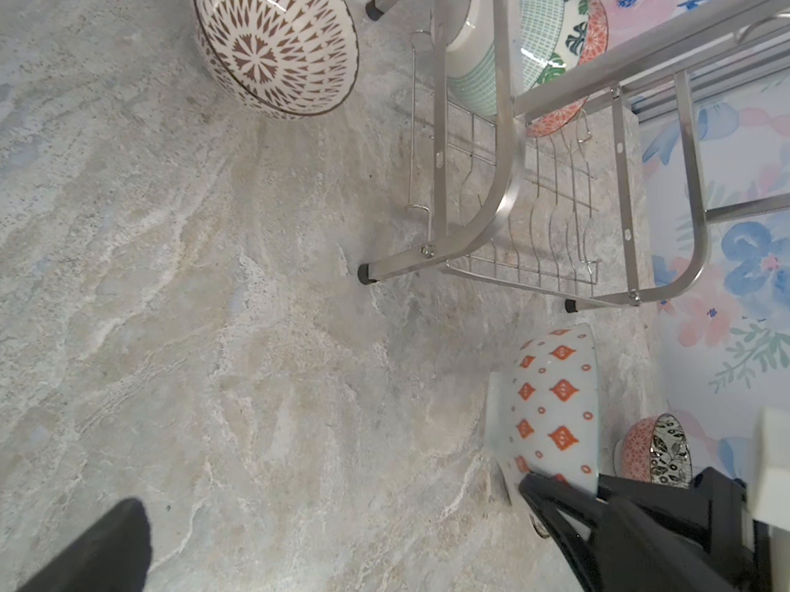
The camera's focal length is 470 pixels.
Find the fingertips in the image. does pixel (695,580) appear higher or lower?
Lower
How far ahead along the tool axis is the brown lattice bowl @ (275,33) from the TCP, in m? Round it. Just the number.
0.31
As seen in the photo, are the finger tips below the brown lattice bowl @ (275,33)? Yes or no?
Yes
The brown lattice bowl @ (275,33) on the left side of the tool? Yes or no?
Yes
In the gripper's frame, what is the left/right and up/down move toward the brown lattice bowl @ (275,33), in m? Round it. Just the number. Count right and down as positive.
-0.07, -0.07
